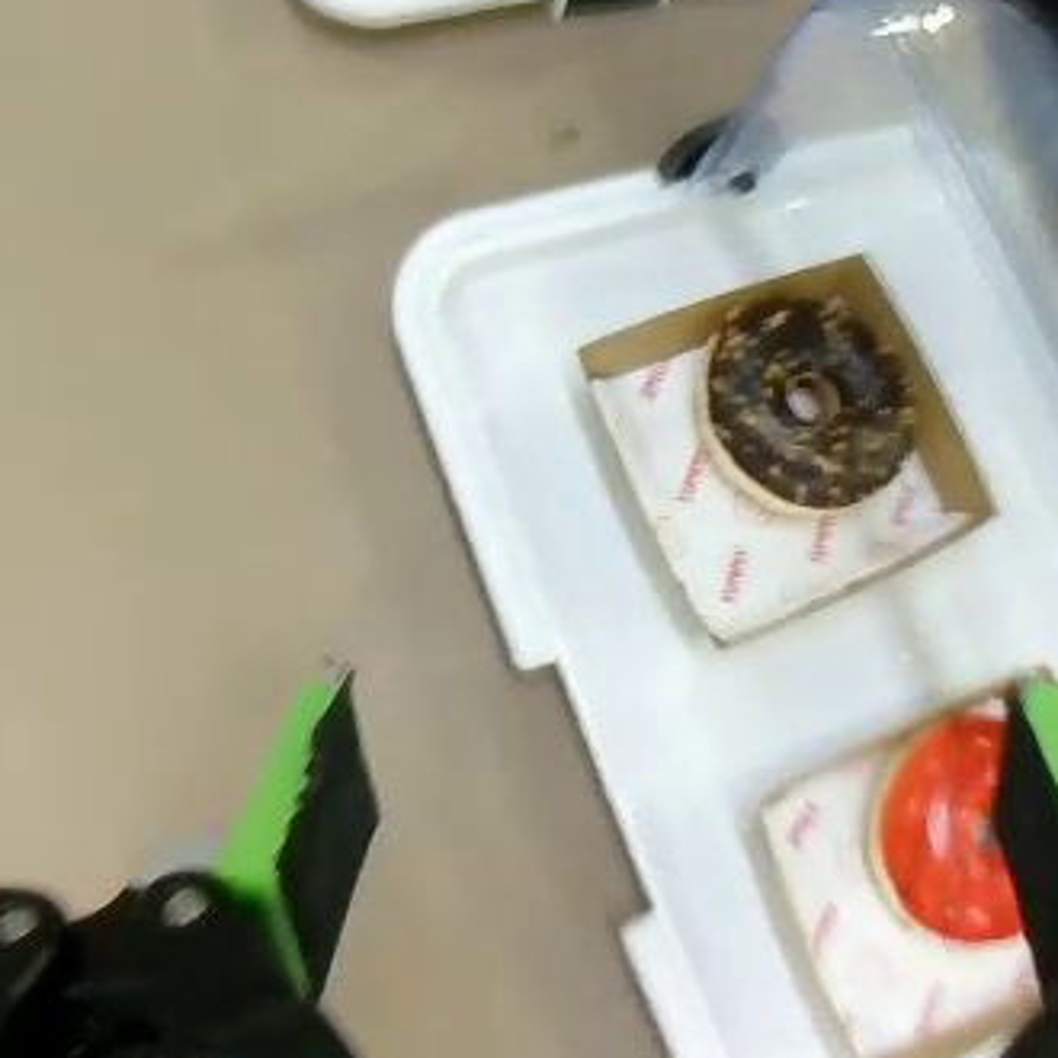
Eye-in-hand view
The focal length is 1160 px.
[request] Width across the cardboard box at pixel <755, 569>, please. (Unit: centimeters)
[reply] 13.8 cm
